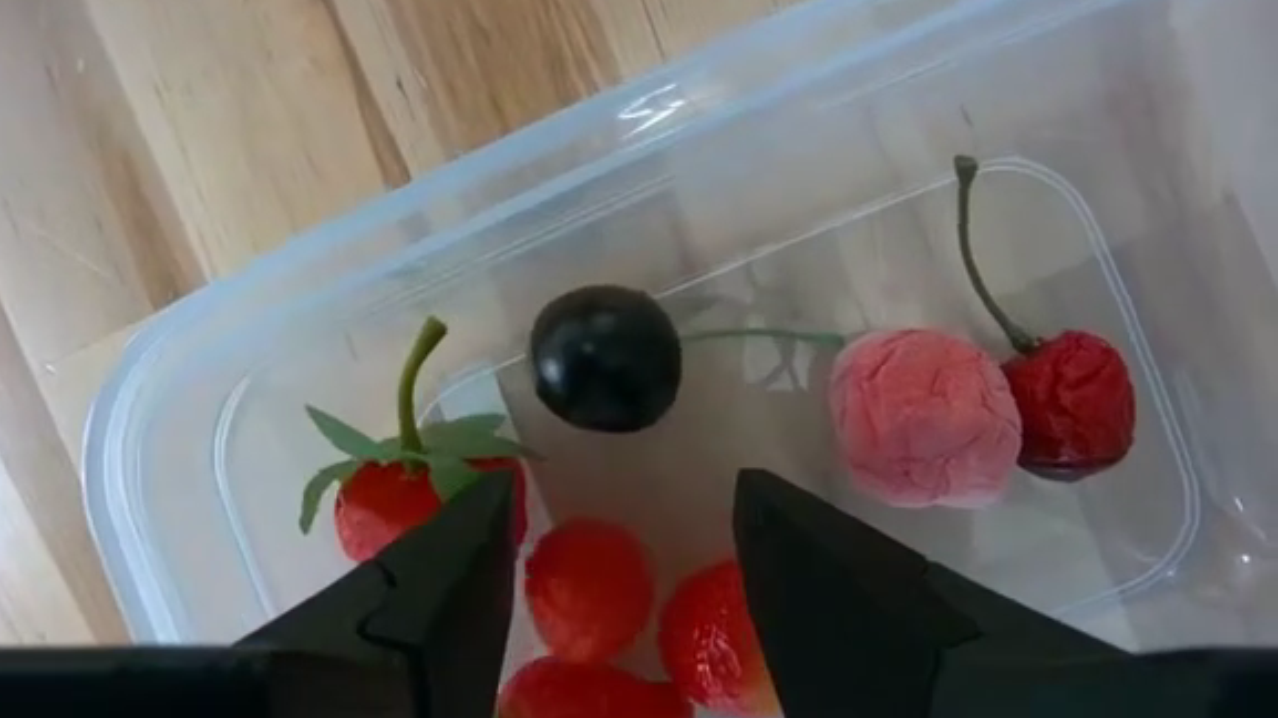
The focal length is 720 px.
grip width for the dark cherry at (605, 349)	26 mm
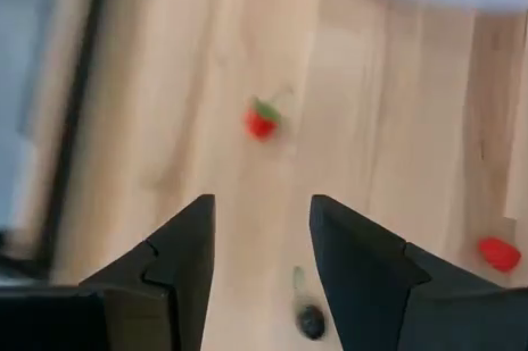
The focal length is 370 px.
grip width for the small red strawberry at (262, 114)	29 mm
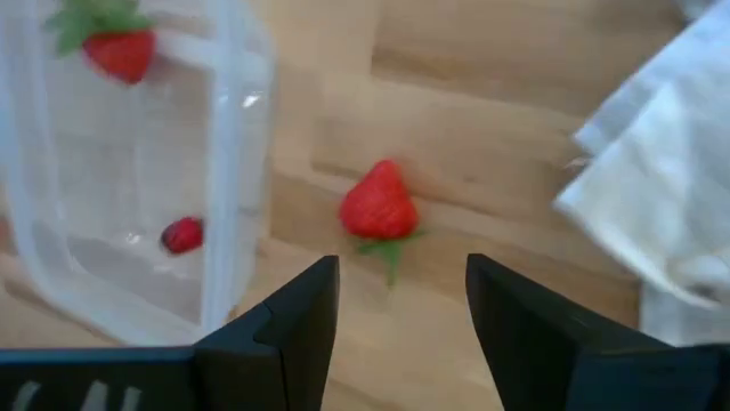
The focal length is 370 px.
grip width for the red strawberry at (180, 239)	23 mm
